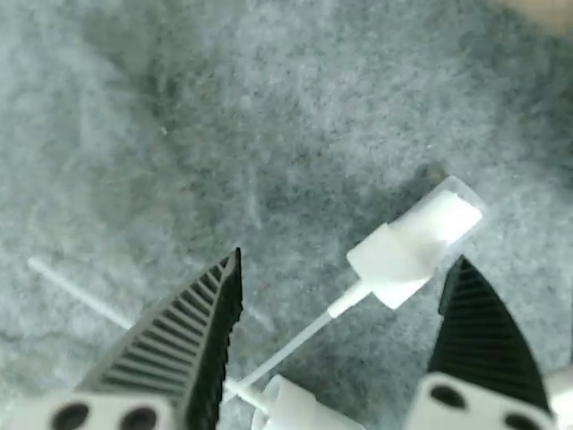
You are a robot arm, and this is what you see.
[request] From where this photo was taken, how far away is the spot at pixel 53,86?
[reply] 163 mm
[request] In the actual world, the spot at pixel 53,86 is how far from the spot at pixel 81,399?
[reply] 136 mm
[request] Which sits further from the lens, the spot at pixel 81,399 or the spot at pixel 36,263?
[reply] the spot at pixel 36,263
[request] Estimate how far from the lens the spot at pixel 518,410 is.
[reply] 70 mm
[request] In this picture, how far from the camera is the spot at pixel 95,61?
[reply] 156 mm
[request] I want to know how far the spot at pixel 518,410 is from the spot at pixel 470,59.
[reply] 108 mm
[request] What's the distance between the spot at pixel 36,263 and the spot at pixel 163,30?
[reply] 119 mm
